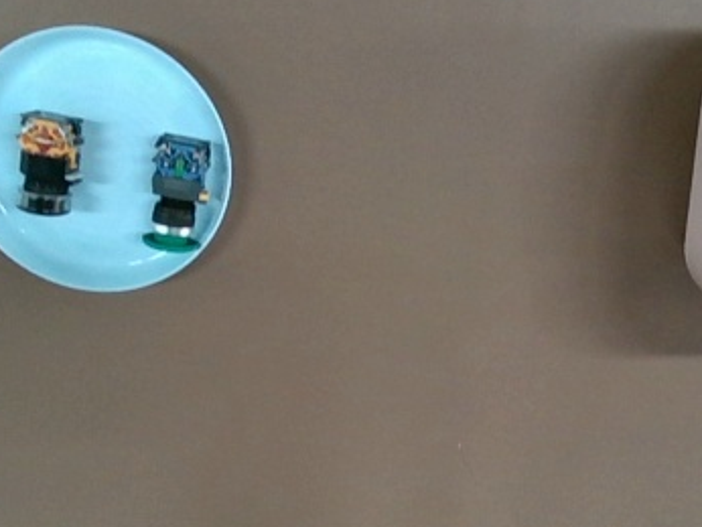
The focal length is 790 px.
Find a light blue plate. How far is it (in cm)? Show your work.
Position in the image: (98, 76)
Opposite edges: (92, 27), (92, 290)
Span in the image = 290 - 27 = 263 px
Physical span ~ 18.4 cm
Distance = focal length * physical span / span in the image = 790 * 18.4 / 263 = 55.3 cm
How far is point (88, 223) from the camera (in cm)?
56.4
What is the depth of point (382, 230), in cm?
58.5
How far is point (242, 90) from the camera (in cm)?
54.4
